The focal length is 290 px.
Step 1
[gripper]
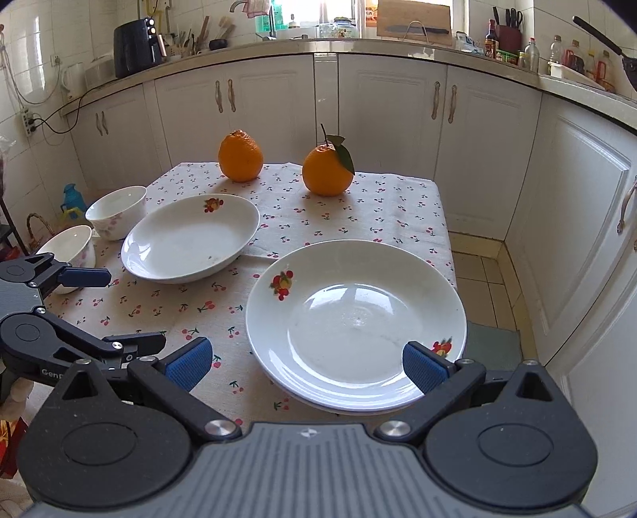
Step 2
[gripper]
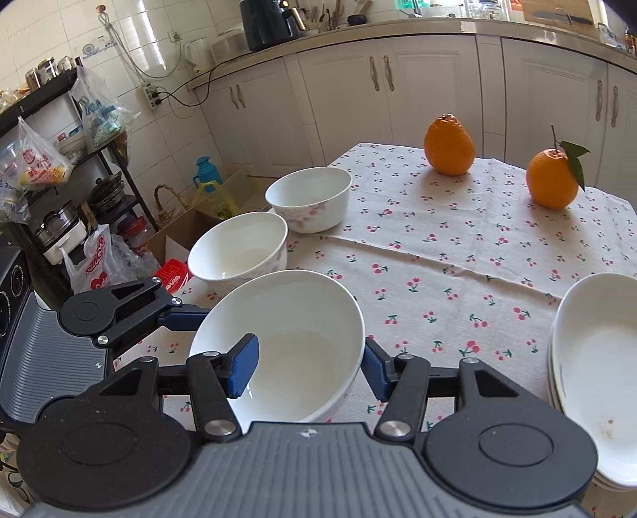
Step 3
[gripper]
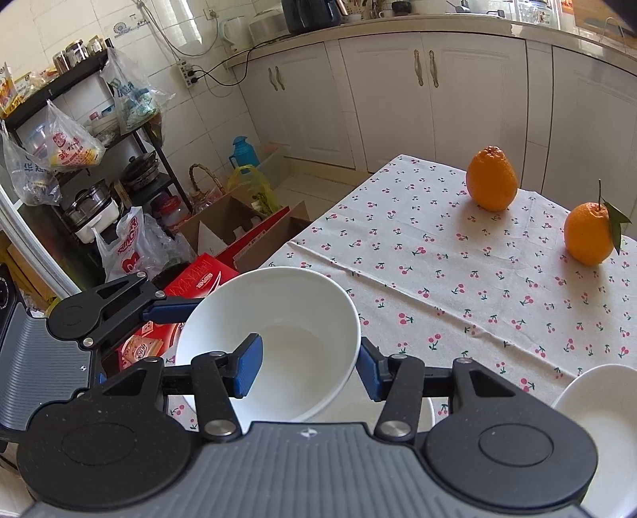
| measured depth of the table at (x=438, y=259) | 343 mm. |
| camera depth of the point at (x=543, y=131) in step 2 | 665 mm. |
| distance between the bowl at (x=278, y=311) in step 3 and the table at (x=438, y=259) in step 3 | 246 mm. |
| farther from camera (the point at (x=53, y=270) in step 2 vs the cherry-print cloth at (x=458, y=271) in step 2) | The point at (x=53, y=270) in step 2. |
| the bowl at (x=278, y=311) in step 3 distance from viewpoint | 178 mm. |
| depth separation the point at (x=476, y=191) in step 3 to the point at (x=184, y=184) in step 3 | 1240 mm. |
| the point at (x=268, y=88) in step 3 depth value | 1419 mm. |
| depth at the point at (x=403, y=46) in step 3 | 793 mm. |
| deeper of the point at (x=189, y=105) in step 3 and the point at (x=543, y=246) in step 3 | The point at (x=189, y=105) in step 3. |
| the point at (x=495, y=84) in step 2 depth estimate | 674 mm. |
